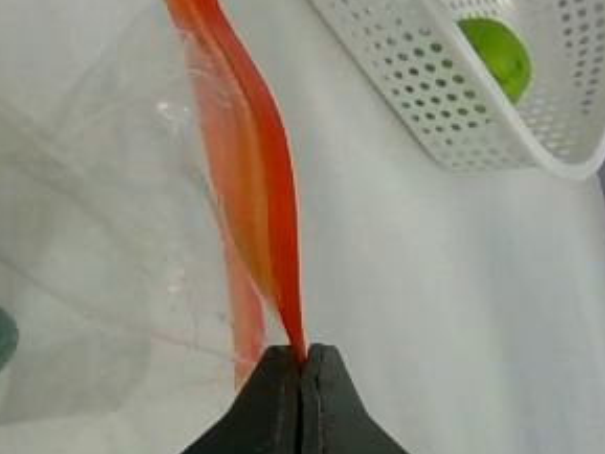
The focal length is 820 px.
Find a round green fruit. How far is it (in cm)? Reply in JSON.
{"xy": [516, 63], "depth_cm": 49.7}
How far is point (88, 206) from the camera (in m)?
0.36
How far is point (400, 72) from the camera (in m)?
0.48
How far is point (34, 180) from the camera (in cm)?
34.3
